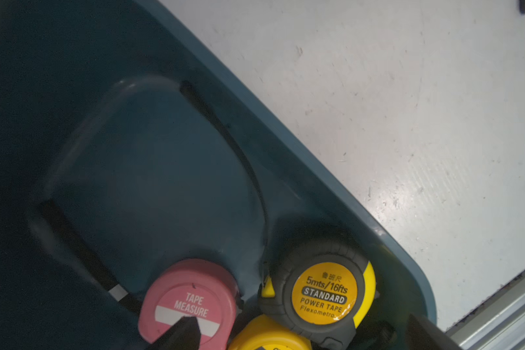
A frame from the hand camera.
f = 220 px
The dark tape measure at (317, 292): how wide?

6.1 centimetres

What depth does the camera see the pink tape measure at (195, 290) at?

13.8 centimetres

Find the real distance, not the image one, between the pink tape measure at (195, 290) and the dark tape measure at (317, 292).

7.6 centimetres

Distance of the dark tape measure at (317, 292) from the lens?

12.9 centimetres

